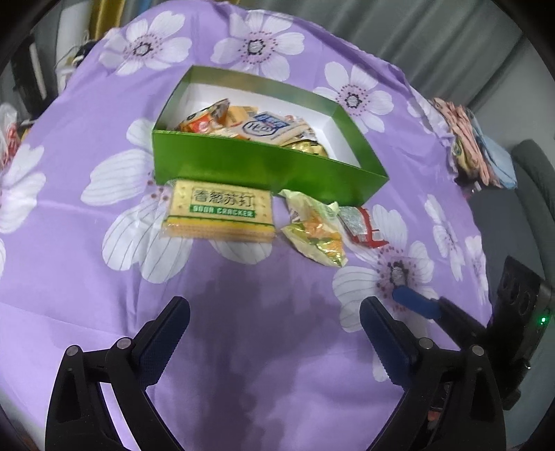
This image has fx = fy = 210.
Operator: Looking at this photo, what's the depth of the spot at pixel (143, 305)?
Robot: 13.9 cm
Operator: How far is the spot at pixel (429, 291) from where the picture was taken?
Robot: 27.6 cm
Operator: the depth at the spot at pixel (191, 298)?
Robot: 15.8 cm
Operator: Can you tell me which is farther away, the spot at pixel (188, 231) or the spot at pixel (219, 405)?
Robot: the spot at pixel (188, 231)
Operator: Tell me the distance from the camera to the spot at pixel (334, 284).
Robot: 21.7 cm
